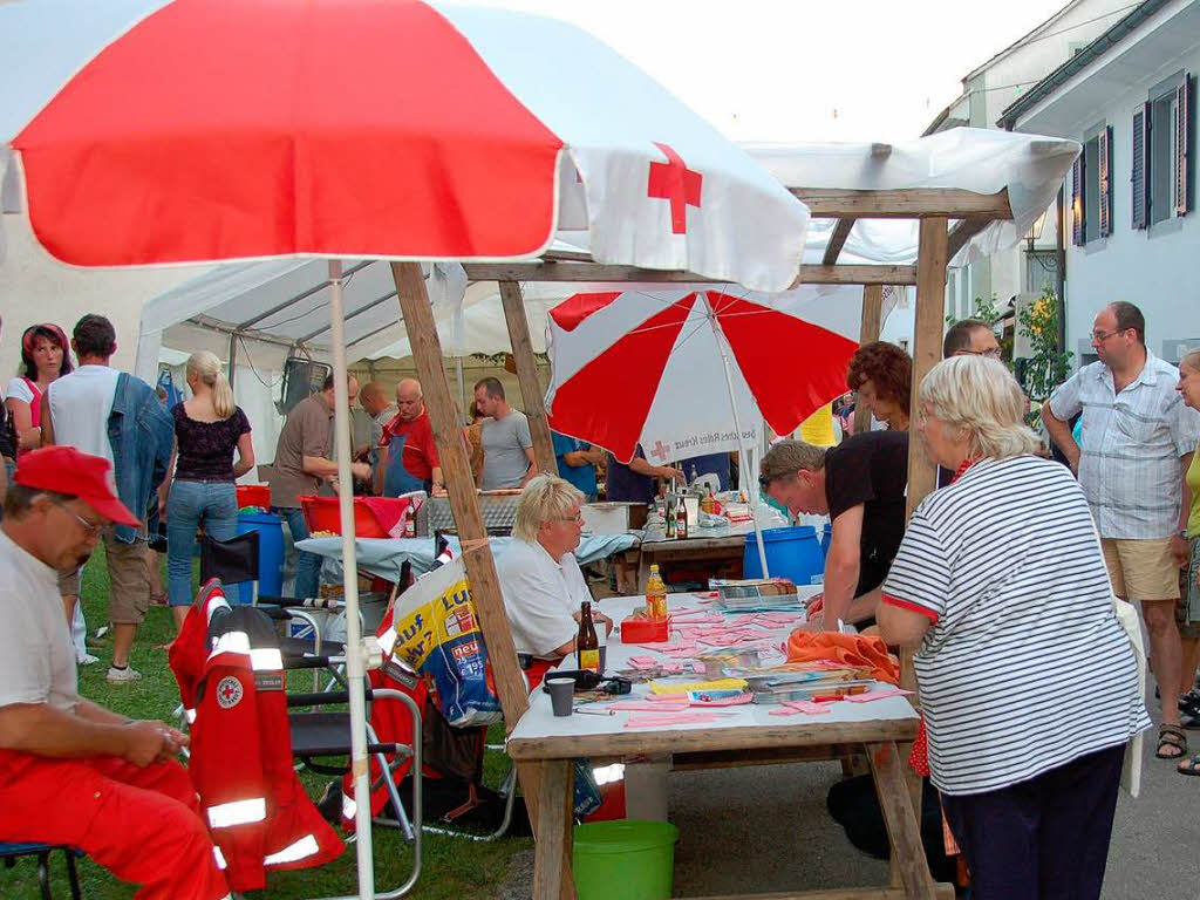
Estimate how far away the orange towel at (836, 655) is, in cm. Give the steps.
Endpoints: (785, 641), (898, 663)
True size ~ 38.5 cm
Size in pixels = sqrt((898 - 785)**2 + (663 - 641)**2) = 115 px
Focal length ~ 1270 px
Distance = focal length * true size / size in pixels = 1270 * 38.5 / 115 = 425.2 cm
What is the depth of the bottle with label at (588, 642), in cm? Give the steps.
Endpoints: (585, 602), (589, 671)
True size ~ 24.7 cm
Size in pixels = sqrt((589 - 585)**2 + (671 - 602)**2) = 69 px
Distance = focal length * true size / size in pixels = 1270 * 24.7 / 69 = 454.6 cm
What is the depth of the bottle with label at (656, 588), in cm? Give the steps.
Endpoints: (654, 563), (658, 620)
True size ~ 23.5 cm
Size in pixels = sqrt((658 - 654)**2 + (620 - 563)**2) = 57 px
Distance = focal length * true size / size in pixels = 1270 * 23.5 / 57 = 523.6 cm
